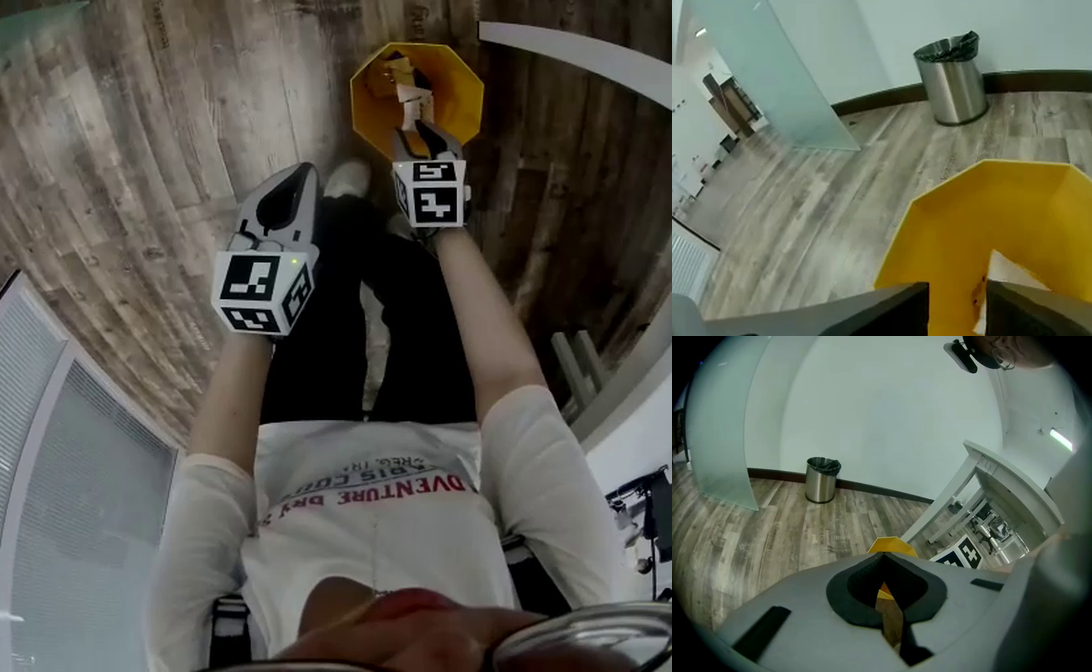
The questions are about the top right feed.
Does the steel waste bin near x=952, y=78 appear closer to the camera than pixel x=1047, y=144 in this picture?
No
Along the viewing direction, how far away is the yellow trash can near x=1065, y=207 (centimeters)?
About 14.5 cm.
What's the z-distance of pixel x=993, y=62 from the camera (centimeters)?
About 69.5 cm.
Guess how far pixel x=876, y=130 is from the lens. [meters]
I'd estimate 1.024 m.
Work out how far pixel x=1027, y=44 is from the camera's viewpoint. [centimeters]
Somewhere near 56.0 cm.
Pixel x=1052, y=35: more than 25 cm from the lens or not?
Yes
